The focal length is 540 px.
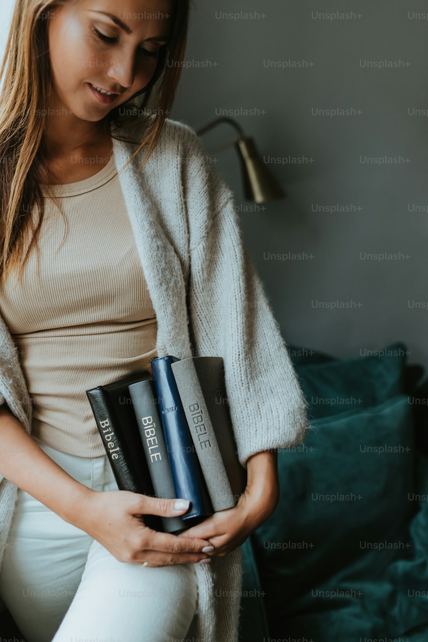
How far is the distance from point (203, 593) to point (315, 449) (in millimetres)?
598

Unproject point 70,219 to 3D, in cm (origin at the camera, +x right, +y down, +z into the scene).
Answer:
(-23, -16, 86)

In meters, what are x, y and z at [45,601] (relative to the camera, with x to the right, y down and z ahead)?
(-0.26, 0.43, 0.84)

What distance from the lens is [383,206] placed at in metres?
1.82

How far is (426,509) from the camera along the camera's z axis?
1354 mm

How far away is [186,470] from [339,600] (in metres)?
0.69

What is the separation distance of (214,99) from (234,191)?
0.97 ft

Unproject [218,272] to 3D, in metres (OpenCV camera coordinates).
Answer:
(0.01, -0.08, 0.92)

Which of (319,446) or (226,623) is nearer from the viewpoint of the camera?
(226,623)

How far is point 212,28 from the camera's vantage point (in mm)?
1639

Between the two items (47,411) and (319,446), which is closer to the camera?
(47,411)

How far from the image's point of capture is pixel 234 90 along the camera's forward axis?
5.58 feet

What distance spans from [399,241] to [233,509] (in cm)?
135

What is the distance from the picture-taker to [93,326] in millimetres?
861

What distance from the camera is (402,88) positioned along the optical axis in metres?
1.72

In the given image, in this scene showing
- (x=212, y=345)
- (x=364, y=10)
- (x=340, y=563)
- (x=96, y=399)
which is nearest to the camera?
(x=96, y=399)

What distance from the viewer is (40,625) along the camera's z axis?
0.86 metres

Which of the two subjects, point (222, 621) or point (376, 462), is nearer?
point (222, 621)

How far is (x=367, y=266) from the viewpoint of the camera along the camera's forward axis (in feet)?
6.21

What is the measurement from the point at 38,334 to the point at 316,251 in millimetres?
1228

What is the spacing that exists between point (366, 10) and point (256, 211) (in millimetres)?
685

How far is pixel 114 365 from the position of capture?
861mm

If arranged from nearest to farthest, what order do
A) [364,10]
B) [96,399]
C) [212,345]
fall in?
[96,399]
[212,345]
[364,10]
